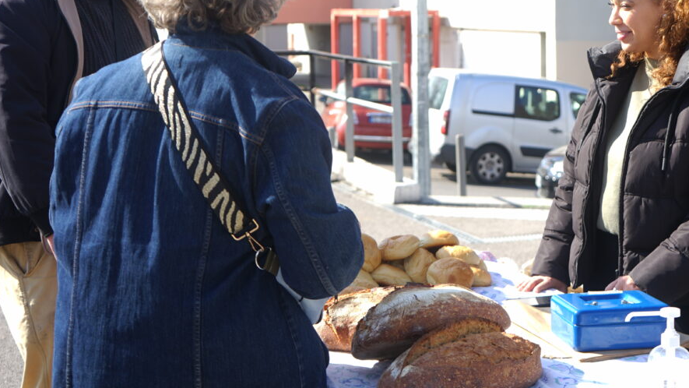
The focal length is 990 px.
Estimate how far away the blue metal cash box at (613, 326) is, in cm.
262.9
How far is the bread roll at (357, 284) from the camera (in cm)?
320.9
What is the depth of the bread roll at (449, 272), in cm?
322.3
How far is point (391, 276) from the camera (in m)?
3.28
